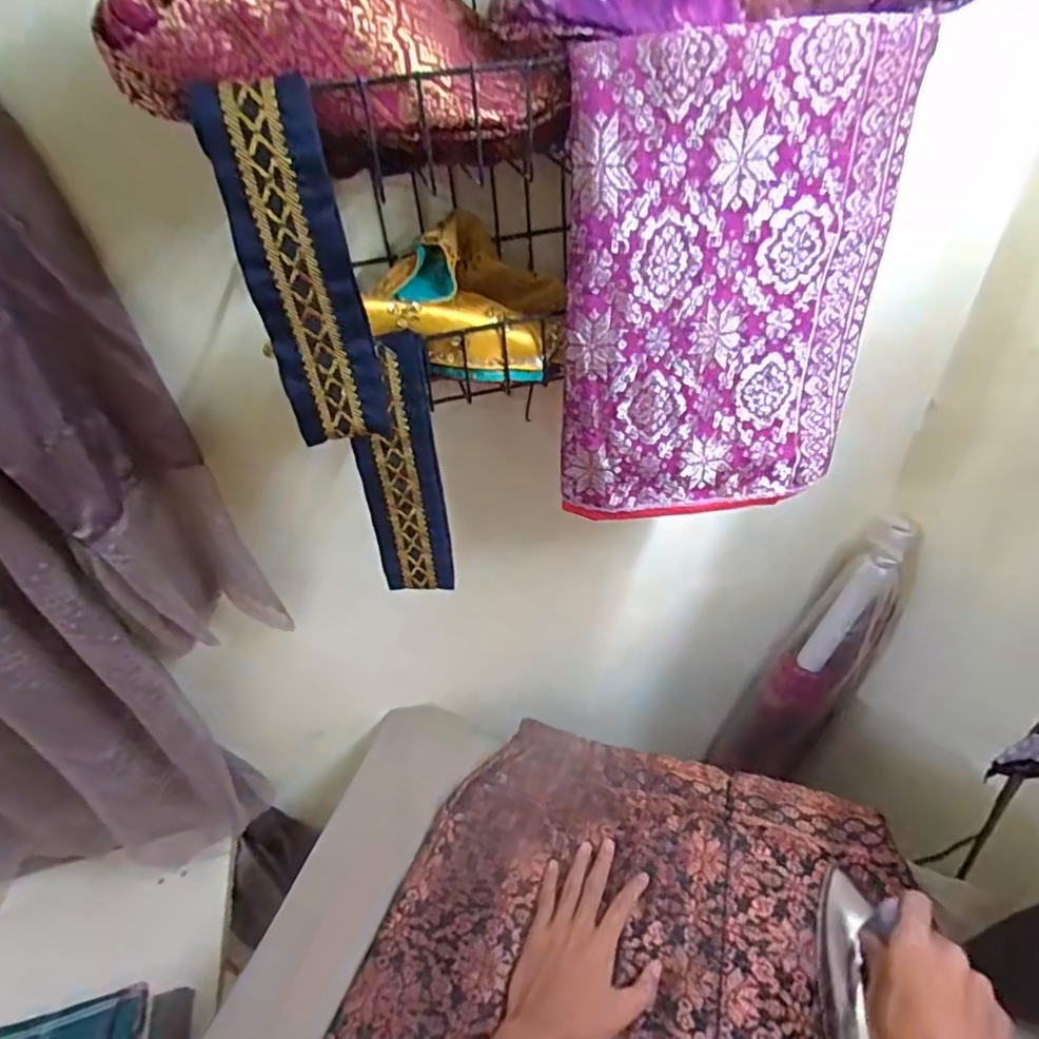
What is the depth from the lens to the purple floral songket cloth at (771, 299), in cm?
40.0
